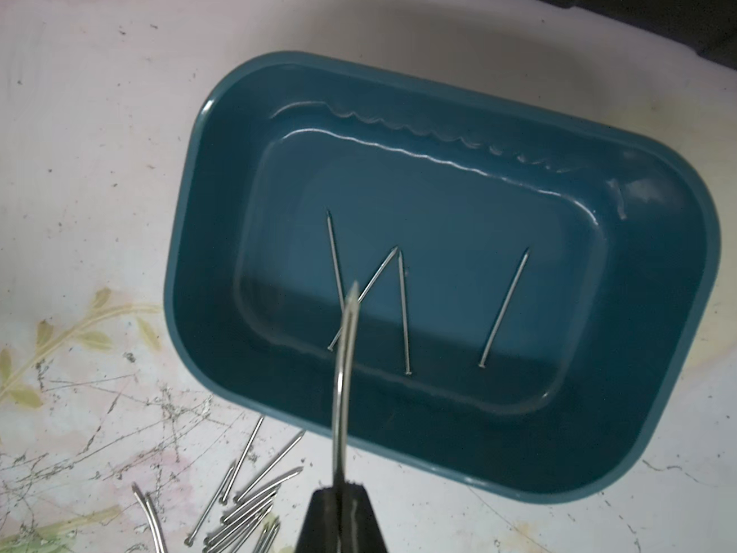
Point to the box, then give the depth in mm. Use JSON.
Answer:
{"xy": [203, 196], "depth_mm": 195}

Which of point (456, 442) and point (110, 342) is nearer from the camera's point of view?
point (456, 442)

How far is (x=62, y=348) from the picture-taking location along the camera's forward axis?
0.265m

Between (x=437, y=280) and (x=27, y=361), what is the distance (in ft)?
1.027

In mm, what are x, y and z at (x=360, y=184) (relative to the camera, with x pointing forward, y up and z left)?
(241, 53, 6)

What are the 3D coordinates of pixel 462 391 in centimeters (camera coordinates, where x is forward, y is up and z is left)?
(24.9, -7.0, -6.0)

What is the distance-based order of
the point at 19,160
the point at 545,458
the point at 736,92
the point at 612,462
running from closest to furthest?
the point at 612,462 → the point at 545,458 → the point at 736,92 → the point at 19,160

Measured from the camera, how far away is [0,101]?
250 millimetres

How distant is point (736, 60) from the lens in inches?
8.56

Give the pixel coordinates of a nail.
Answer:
[341, 393]

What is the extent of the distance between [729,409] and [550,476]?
136mm

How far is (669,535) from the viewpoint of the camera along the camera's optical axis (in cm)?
25.6

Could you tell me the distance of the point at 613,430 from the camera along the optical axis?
0.197 m

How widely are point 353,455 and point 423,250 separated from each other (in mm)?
142

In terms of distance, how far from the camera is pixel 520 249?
0.241 meters

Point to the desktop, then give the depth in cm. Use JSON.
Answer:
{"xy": [34, 137], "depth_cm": 25.1}

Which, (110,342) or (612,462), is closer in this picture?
(612,462)

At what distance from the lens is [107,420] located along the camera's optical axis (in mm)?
268

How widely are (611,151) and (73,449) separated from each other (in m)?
0.393

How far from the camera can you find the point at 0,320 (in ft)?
0.869
